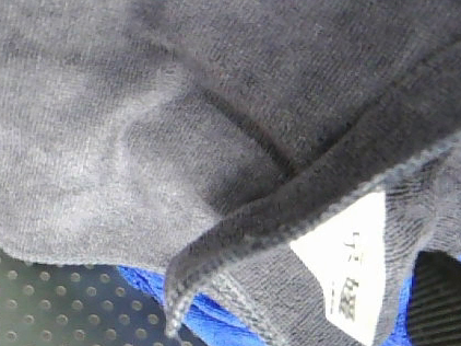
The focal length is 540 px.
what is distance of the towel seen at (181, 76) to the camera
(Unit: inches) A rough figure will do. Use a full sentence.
The camera sees the towel seen at (181, 76) at a depth of 7 in.

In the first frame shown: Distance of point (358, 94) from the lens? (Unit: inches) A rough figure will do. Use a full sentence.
The image puts point (358, 94) at a depth of 6 in.

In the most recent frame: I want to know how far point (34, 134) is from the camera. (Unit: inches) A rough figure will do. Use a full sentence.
Point (34, 134) is at a depth of 7 in.

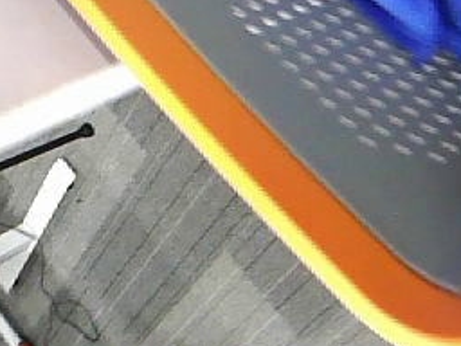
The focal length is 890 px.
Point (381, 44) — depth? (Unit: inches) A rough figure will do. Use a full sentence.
The camera is separated from point (381, 44) by 15 in.

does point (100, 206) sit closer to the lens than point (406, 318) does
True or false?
False.

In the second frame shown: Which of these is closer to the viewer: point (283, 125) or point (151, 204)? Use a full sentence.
Looking at point (283, 125) and point (151, 204), what sits nearer the lens is point (283, 125).

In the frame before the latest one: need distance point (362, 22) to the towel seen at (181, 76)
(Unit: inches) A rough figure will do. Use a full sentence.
The Euclidean distance from point (362, 22) to the towel seen at (181, 76) measures 2 in.

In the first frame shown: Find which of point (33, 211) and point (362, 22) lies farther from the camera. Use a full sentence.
As for point (33, 211) and point (362, 22), the farther away is point (33, 211).

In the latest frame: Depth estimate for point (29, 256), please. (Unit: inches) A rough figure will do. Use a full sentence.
From where the picture was taken, point (29, 256) is about 72 in away.

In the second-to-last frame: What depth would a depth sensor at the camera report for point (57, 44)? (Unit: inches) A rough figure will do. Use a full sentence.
By my estimate, point (57, 44) is 6 in from the camera.

